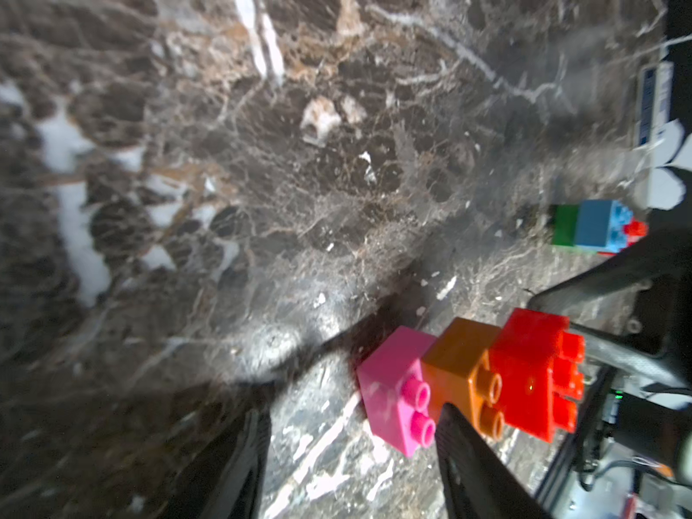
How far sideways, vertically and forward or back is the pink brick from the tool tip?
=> right: 1.6 cm, up: 0.1 cm, forward: 1.0 cm
